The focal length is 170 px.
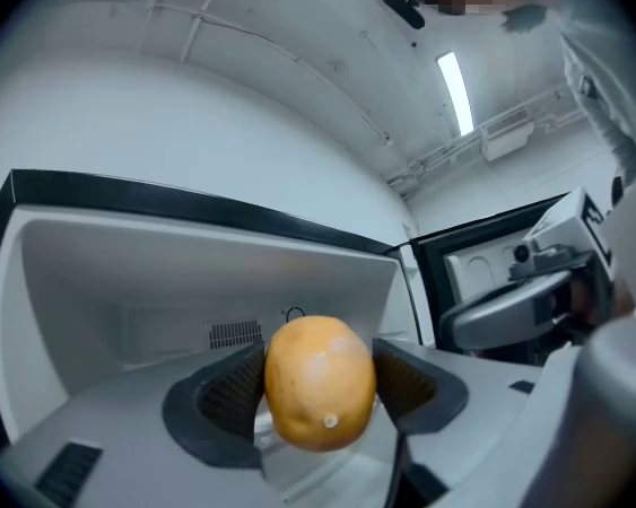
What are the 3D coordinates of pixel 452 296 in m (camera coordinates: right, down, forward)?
(0.187, 0.058, 0.198)

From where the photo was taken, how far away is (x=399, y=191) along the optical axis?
3.01 meters

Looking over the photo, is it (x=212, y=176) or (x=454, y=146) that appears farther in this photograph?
(x=454, y=146)

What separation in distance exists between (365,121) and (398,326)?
2250 millimetres

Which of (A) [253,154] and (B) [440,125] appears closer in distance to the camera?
(A) [253,154]

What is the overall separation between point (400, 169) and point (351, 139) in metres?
1.09

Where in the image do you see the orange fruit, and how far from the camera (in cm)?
(319, 382), 5.7 cm

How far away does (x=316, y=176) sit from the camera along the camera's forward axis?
131.7cm

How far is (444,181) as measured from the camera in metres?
2.67

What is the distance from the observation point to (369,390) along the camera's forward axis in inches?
2.47

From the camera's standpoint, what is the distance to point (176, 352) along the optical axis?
0.18m

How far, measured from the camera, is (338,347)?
71mm

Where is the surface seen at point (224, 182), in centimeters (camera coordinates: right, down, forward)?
(-46.7, -36.0, 75.5)

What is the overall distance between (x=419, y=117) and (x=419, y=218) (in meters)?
1.81

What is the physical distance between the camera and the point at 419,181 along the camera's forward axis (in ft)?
9.42

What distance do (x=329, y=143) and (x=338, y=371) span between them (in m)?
2.12

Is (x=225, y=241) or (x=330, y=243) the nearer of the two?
(x=225, y=241)

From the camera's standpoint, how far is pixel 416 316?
23.2 centimetres
